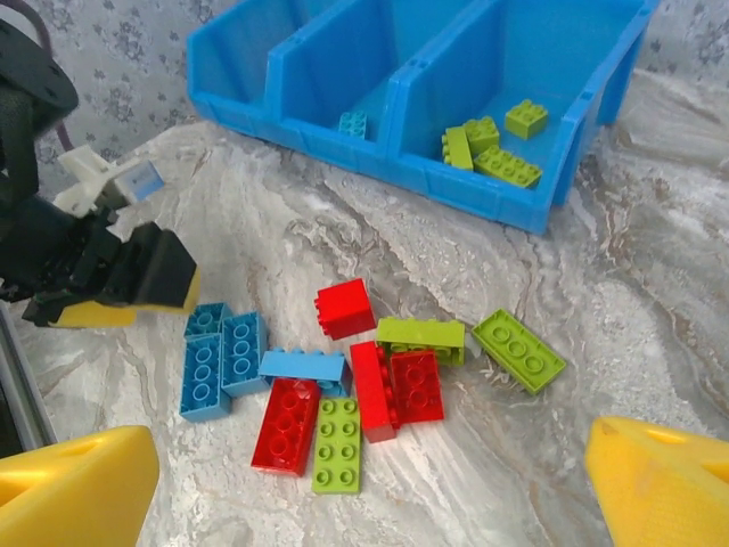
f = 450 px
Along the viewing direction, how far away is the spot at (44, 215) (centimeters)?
Roughly 27.6 cm.
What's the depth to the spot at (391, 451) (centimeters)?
Roughly 30.8 cm.
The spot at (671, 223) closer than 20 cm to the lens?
No.
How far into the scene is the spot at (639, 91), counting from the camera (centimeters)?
Roughly 49.5 cm.
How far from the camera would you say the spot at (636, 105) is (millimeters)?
Roughly 483 mm.
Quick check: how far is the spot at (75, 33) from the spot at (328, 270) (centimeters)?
Roughly 46.5 cm.
